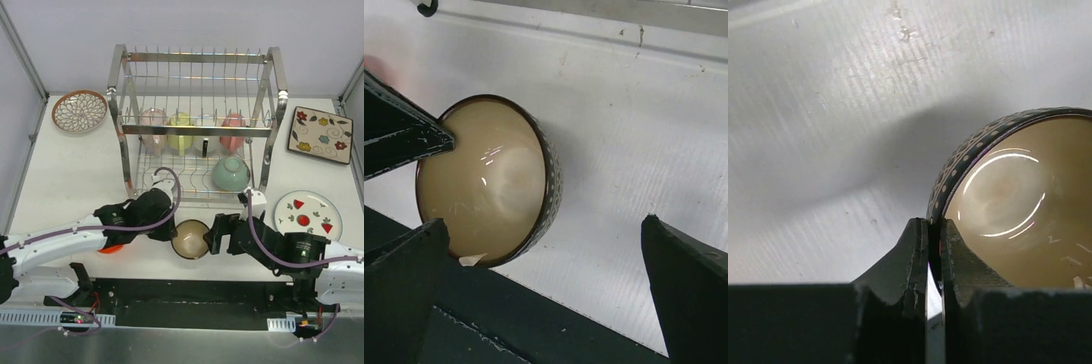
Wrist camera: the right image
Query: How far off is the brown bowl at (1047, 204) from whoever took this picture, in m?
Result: Approx. 0.188 m
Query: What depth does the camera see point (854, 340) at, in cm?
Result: Approx. 3.0 cm
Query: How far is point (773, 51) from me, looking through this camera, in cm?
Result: Approx. 16.2 cm
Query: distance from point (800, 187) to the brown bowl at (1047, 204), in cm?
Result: Approx. 14.3 cm
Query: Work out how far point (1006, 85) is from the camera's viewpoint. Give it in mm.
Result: Approx. 205 mm
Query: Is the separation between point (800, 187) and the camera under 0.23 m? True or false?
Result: True
